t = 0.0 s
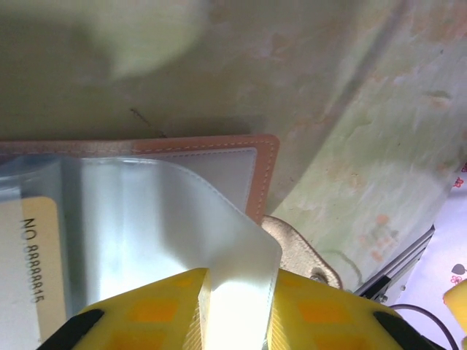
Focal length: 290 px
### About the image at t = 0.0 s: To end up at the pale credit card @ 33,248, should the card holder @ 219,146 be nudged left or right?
left

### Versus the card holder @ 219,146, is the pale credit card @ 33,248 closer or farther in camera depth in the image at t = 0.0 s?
closer

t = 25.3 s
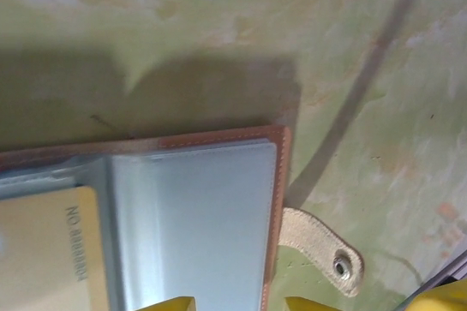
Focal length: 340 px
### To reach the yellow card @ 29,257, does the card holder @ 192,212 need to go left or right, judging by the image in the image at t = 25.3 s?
left

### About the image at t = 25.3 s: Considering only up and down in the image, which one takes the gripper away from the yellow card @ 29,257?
down

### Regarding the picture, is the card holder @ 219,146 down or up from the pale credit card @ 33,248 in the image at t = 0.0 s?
up

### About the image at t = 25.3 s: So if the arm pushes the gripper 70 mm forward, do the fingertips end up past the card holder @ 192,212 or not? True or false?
True

